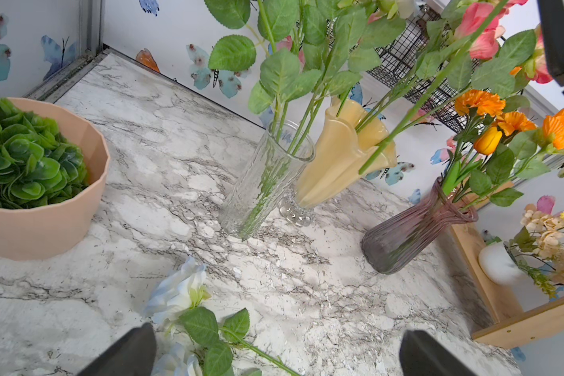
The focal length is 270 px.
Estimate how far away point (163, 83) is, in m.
0.613
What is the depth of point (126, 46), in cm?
60.0
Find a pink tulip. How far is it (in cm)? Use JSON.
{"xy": [485, 46], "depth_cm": 39.2}
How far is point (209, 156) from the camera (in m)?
0.549
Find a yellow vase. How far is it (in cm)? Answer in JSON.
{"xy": [345, 149], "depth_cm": 40.4}
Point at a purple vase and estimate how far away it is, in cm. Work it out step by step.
Pixel: (396, 241)
Opposite edges: (370, 264), (452, 203)
Apparent span = sqrt((452 - 370)**2 + (264 - 203)**2) = 102 px
Actual span ~ 19.7 cm
Distance = focal length * actual span / apparent span = 270 * 19.7 / 102 = 52.1 cm
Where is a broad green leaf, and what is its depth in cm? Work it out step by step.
Pixel: (232, 56)
Opposite edges: (212, 50), (255, 55)
Apparent span = sqrt((255 - 212)**2 + (55 - 50)**2) = 43 px
Actual span ~ 4.4 cm
Distance = focal length * actual span / apparent span = 270 * 4.4 / 43 = 27.6 cm
